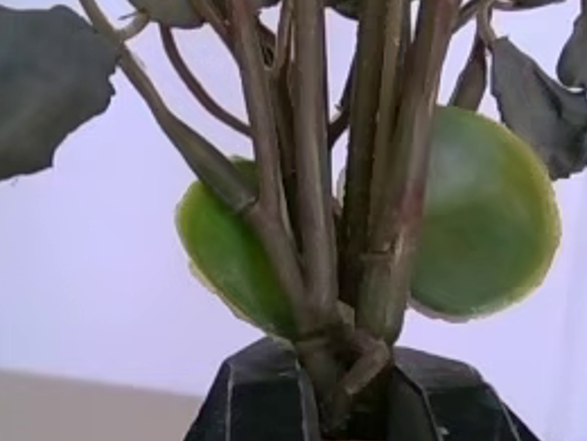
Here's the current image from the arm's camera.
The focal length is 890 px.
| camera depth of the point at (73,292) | 66.4 centimeters. |
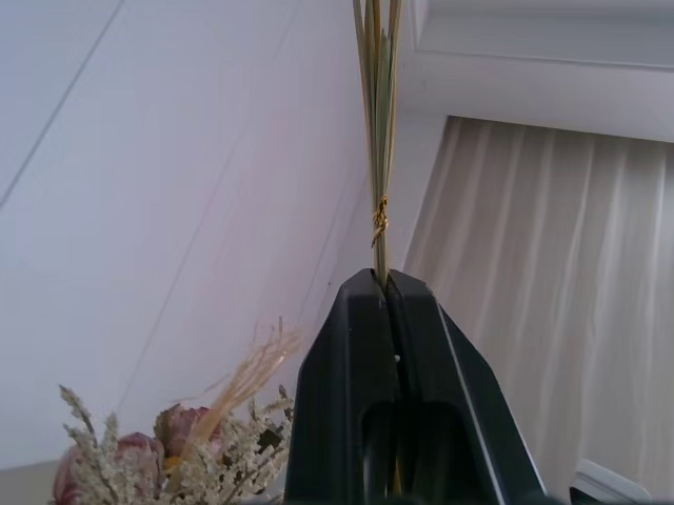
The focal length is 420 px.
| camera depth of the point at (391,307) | 7.7 centimeters. |
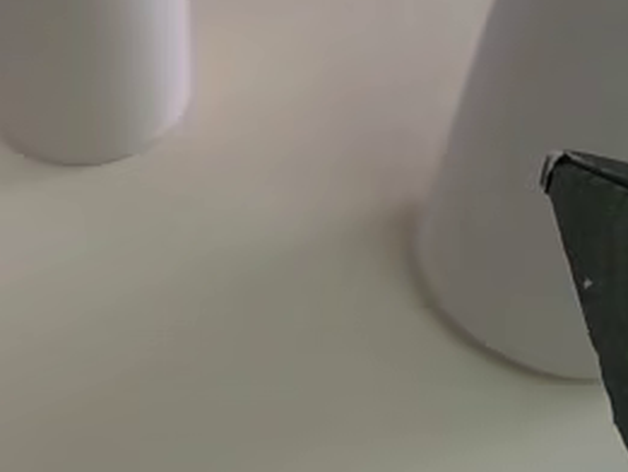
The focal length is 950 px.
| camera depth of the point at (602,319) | 10.1 centimeters. |
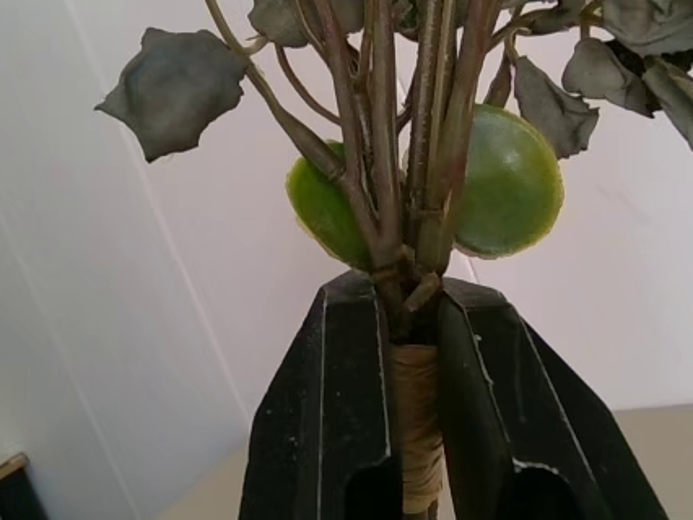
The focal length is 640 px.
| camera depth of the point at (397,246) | 9.3 centimeters. |
